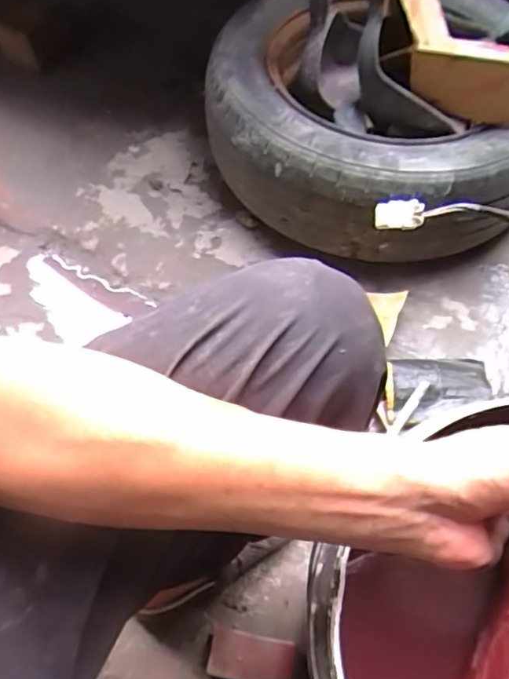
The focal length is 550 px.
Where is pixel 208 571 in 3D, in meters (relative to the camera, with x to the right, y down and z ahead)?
(-0.032, 0.163, 0.376)

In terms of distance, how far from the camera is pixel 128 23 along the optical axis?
1.184m

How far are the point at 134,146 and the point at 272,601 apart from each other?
0.835 meters

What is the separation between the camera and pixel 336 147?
2.532 ft

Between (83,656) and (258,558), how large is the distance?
352mm

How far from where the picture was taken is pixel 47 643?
1.083 ft

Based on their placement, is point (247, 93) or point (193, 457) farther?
point (247, 93)

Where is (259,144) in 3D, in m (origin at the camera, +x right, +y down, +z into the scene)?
(0.007, -0.282, 0.821)

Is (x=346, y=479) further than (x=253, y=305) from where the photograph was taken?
No

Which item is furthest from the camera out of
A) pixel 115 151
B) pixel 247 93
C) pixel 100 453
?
pixel 115 151

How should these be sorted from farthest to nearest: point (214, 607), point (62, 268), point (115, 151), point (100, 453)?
point (115, 151) → point (62, 268) → point (214, 607) → point (100, 453)

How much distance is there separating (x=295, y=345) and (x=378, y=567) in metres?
0.444

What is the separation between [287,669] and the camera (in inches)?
23.61

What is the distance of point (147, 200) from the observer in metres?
1.002

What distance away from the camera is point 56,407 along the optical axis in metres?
0.271

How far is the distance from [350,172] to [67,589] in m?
0.634

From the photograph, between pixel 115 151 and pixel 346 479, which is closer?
pixel 346 479

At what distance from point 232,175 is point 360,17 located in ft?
1.390

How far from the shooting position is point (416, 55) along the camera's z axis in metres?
0.824

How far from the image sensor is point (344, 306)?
1.069 ft

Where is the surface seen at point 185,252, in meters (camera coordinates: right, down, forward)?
(-0.114, -0.144, 0.931)

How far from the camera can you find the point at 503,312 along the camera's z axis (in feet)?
2.822

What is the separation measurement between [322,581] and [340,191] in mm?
583
